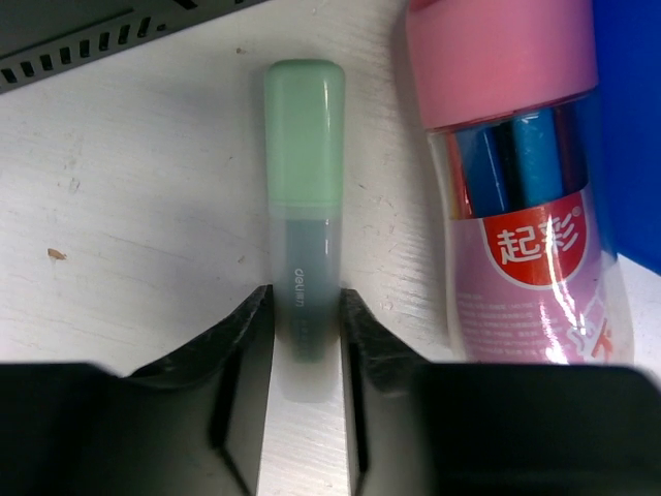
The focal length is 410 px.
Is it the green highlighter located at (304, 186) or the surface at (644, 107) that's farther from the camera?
I think the green highlighter located at (304, 186).
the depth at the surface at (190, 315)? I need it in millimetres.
Roughly 157 millimetres from the viewpoint.
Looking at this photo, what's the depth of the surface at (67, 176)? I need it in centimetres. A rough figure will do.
It's roughly 14 centimetres from the lens.
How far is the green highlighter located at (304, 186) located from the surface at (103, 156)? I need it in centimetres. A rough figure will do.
About 7 centimetres.
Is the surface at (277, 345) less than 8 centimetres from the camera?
no
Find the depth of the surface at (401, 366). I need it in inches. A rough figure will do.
3 inches or so.
